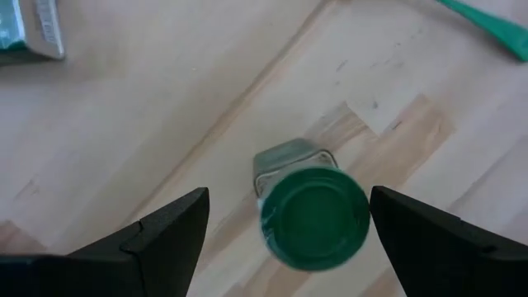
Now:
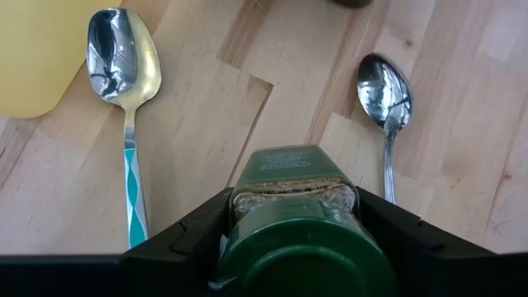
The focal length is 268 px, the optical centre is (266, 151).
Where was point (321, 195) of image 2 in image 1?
moved
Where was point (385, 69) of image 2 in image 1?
out of view
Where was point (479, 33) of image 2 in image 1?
out of view
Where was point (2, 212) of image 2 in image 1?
out of view
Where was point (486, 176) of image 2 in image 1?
out of view
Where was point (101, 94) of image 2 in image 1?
out of view
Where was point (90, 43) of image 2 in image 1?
out of view
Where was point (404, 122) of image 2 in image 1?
out of view
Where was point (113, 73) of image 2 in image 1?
out of view
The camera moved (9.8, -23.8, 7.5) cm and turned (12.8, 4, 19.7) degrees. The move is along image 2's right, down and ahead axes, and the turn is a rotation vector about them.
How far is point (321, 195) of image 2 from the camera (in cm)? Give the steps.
In image 1: it moved, so can't triangulate
Depth by eye ~ 8.3 cm
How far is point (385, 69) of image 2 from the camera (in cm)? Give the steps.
In image 1: out of view, so can't triangulate
Depth by eye ~ 18.1 cm
